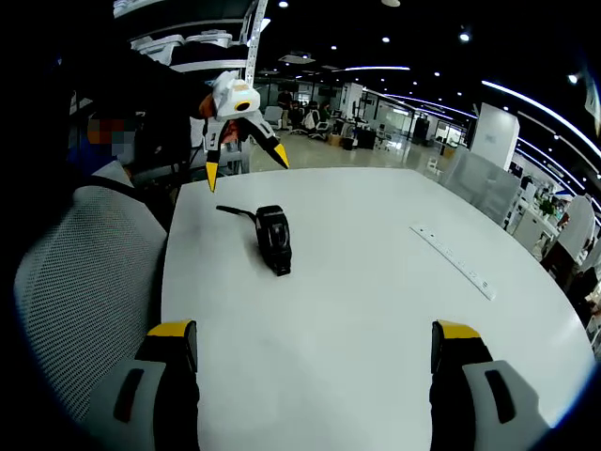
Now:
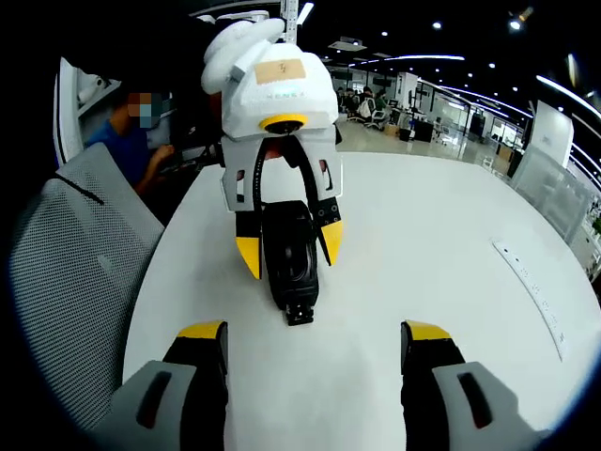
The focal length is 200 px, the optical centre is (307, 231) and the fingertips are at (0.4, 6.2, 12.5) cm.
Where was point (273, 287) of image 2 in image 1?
[265, 255]
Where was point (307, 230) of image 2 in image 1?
[283, 219]
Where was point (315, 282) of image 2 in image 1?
[289, 249]
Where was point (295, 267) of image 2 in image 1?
[281, 237]
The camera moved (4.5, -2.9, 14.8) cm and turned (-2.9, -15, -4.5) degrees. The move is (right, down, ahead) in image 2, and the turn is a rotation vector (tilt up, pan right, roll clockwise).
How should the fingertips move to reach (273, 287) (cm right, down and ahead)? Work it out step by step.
Match in image 1: (265, 255)
Lens distortion: small
With the camera's turn undone = (265, 255) rotated by (2.9, 15, 4.5) degrees = (317, 243)
Disparity in x = 317 - 273 = 44 px
Pixels from centre = 317 - 307 = 10 px
Depth = (focal length * move right - pixels from centre * move ahead) / disparity = (200 * 4.5 - 10 * 14.8) / 44 = (900 - 148) / 44 = 752 / 44 = 17.1 cm
Right of the camera ≈ -3.0 cm
Down from the camera ≈ 5.0 cm
From the fingertips = (right, down, depth) - fingertips = (-3.0, 5.0, 17.1) - (0.4, 6.2, 12.5) = (-3.4, -1.2, 4.6) cm
If I closed now, would that point be between the fingertips? no
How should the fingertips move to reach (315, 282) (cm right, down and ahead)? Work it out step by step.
Match in image 1: (289, 249)
Lens distortion: small
With the camera's turn undone = (289, 249) rotated by (2.9, 15, 4.5) degrees = (341, 240)
Disparity in y = 240 - 282 = -42 px
Pixels from centre = 240 - 231 = 9 px
Depth = (focal length * move down - pixels from centre * move ahead) / disparity = (200 * (-2.9) - 9 * 14.8) / (-42) = (-580 - 133.2) / (-42) = -713.2 / (-42) = 17.0 cm
Right of the camera = (x - centre x) * depth / focal length = (315 - 307) * 17.0 / 200 = 0.7 cm
Down from the camera = (y - centre y) * depth / focal length = (282 - 231) * 17.0 / 200 = 4.3 cm
From the fingertips = (right, down, depth) - fingertips = (0.7, 4.3, 17.0) - (0.4, 6.2, 12.5) = (0.3, -1.9, 4.5) cm
If I closed now, would that point be between the fingertips? no
